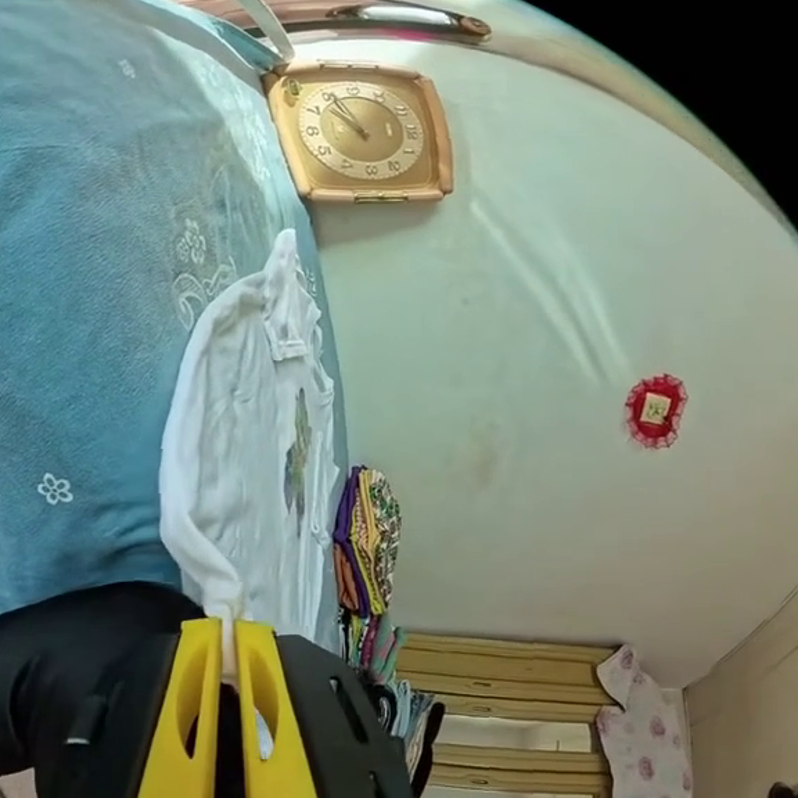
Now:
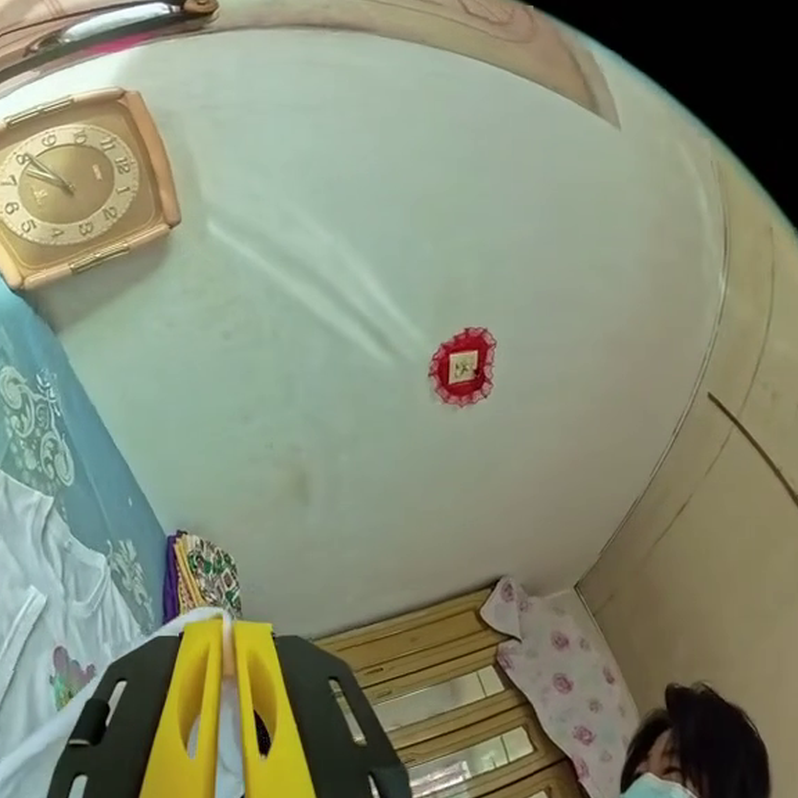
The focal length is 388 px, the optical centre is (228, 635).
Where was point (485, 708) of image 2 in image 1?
[568, 762]
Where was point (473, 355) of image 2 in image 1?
[666, 401]
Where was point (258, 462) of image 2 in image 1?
[455, 428]
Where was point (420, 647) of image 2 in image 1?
[530, 678]
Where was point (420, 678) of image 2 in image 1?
[521, 707]
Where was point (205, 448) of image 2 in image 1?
[414, 397]
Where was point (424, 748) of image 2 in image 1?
[499, 776]
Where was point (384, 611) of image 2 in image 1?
[508, 631]
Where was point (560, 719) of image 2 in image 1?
out of view
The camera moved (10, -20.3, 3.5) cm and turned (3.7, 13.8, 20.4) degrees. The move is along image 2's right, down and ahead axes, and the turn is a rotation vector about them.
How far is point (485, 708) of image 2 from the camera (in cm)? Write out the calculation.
In image 1: (568, 762)
Lens distortion: too large to triangulate
Depth by eye ≈ 164.8 cm
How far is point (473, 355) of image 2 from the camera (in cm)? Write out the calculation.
In image 1: (666, 401)
Lens distortion: too large to triangulate
Depth by eye ≈ 77.4 cm
